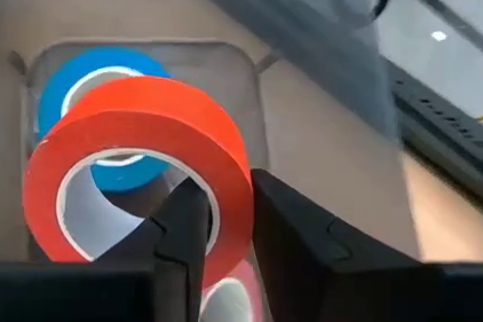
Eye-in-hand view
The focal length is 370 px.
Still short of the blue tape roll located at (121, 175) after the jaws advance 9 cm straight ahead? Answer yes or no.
no

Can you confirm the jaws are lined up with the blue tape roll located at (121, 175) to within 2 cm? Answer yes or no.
no

